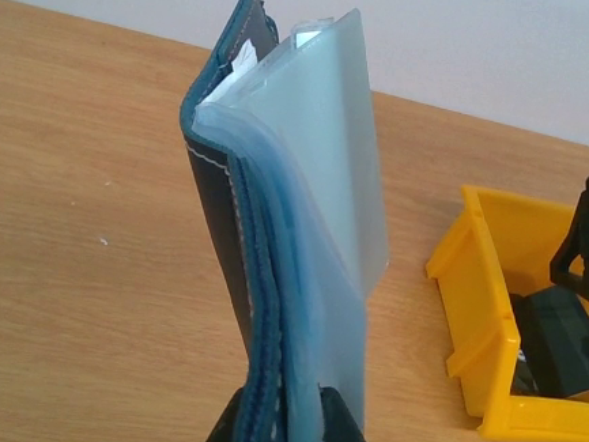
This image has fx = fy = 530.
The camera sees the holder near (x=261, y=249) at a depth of 3 in.
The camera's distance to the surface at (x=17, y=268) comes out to 14 in.
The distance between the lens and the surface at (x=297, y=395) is 3 in.
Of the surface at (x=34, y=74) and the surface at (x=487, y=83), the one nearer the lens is the surface at (x=34, y=74).
